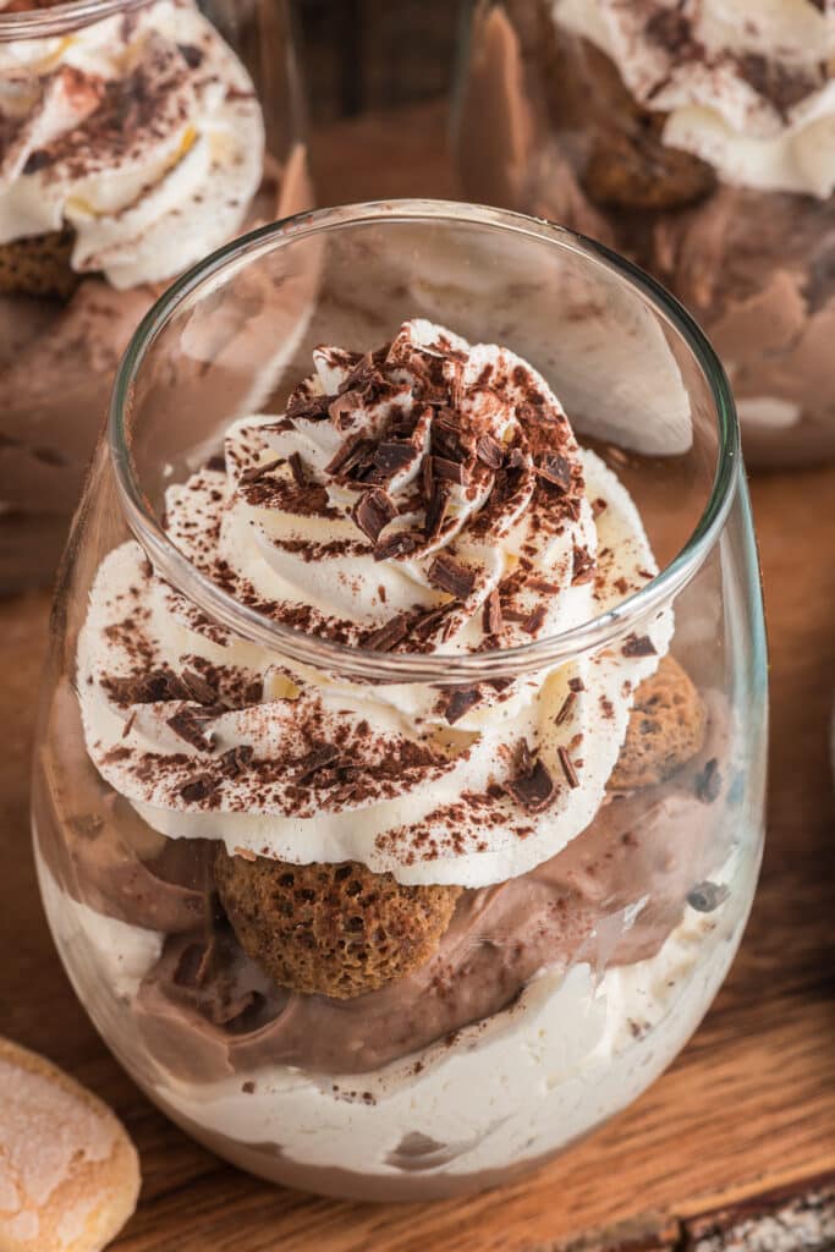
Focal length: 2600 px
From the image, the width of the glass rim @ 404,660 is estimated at 6.9 cm.
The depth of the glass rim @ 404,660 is 26.9 cm.
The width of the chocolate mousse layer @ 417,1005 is 7.3 cm.
